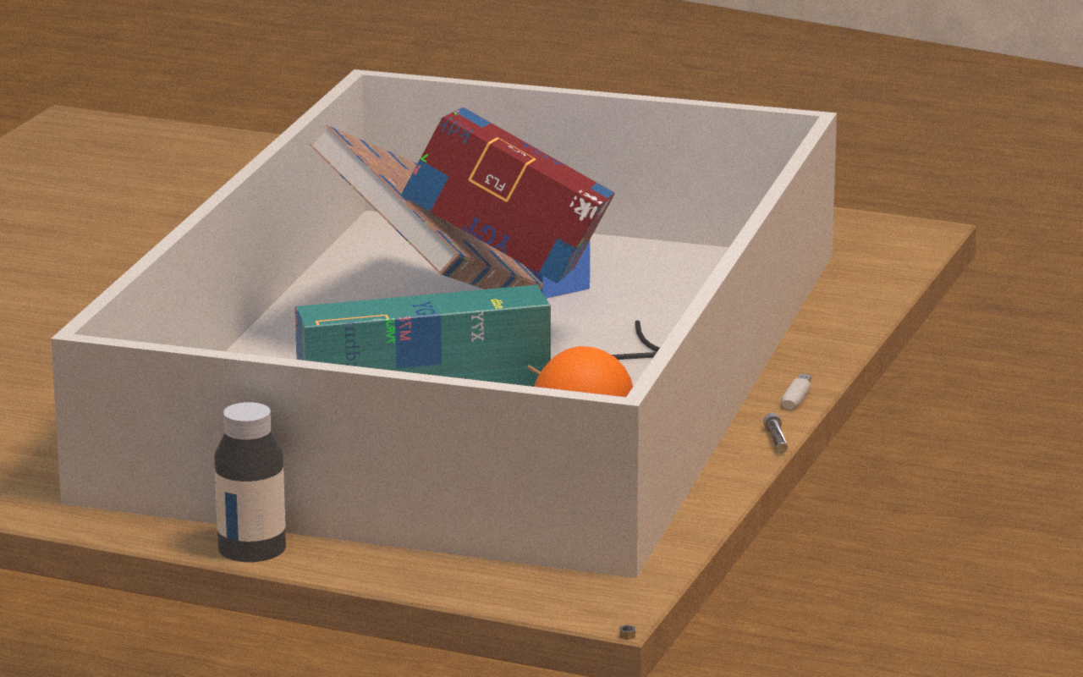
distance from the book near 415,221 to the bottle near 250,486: 0.32m.
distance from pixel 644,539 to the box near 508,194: 0.35m.
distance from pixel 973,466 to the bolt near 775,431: 1.63m.
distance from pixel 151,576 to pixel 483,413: 0.25m.
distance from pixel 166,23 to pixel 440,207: 3.22m.
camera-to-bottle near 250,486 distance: 2.19m.
